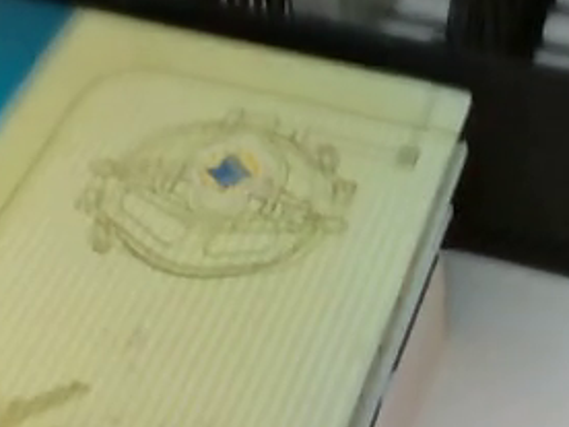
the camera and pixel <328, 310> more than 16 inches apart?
No
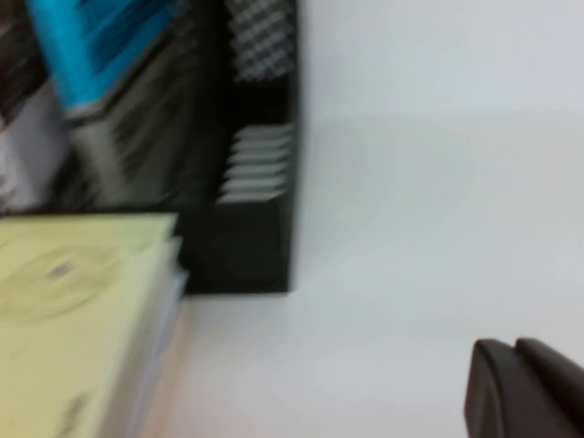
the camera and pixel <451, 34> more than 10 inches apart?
Yes
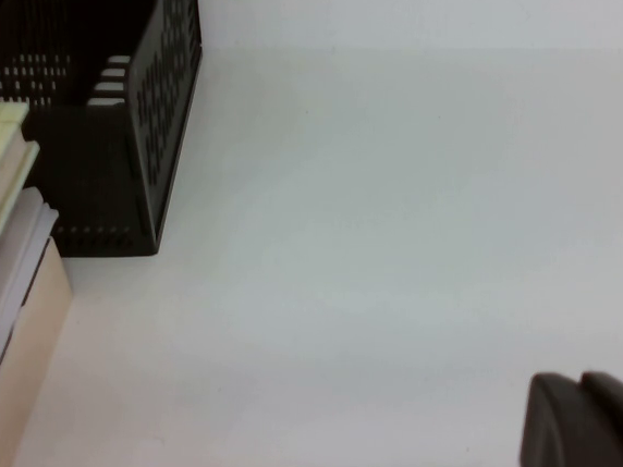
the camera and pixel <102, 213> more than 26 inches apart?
No
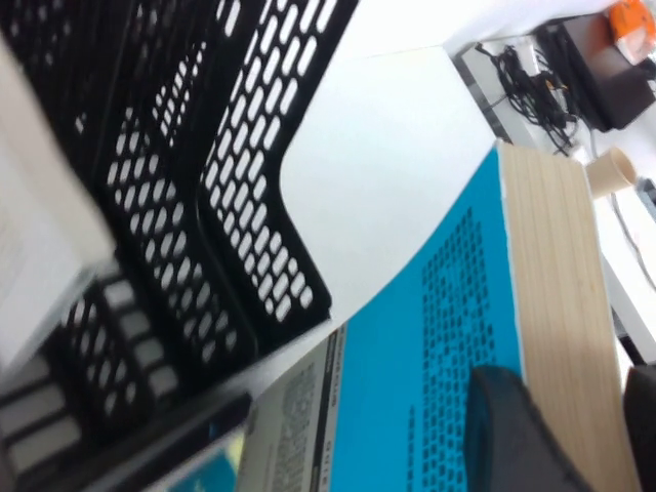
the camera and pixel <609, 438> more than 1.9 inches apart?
Yes
